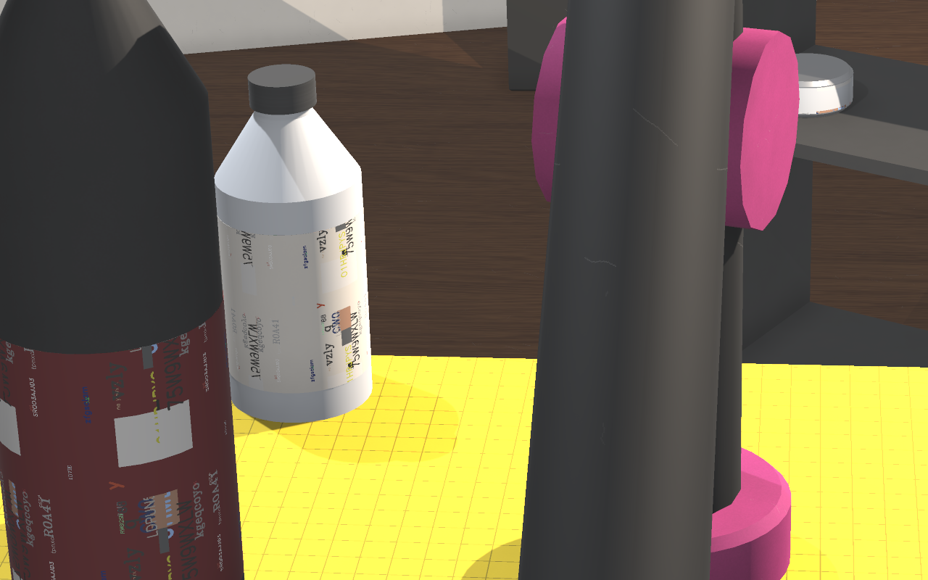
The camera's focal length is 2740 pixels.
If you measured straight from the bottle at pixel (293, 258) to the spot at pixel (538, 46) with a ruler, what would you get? About 3.01 m
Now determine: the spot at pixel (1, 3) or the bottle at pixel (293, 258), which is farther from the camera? The spot at pixel (1, 3)
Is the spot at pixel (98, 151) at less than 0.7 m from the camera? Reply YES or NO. NO
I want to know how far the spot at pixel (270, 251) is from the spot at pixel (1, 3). About 3.24 m
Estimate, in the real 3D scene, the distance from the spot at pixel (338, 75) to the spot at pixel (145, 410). About 3.38 m
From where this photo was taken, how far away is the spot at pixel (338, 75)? About 4.33 m
